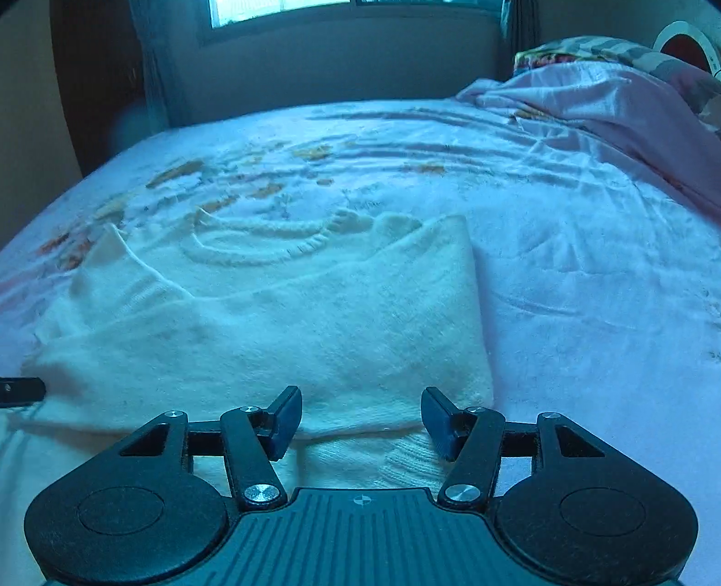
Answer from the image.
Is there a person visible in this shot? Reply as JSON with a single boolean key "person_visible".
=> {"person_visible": false}
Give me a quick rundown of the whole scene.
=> A pale knit sweater lies partly folded on a bed covered with a light sheet that has a floral print. A black gripper is in the foreground, and bunched bedding sits at the far right. Behind the bed there's a wall with a window and curtains, and the whole image has a blue tint.
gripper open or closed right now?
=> The gripper is open, with a clear gap between its fingers.
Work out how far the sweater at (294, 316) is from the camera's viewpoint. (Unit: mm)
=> I'd estimate 219 mm.
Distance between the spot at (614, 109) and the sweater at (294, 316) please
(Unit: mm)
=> Around 659 mm.
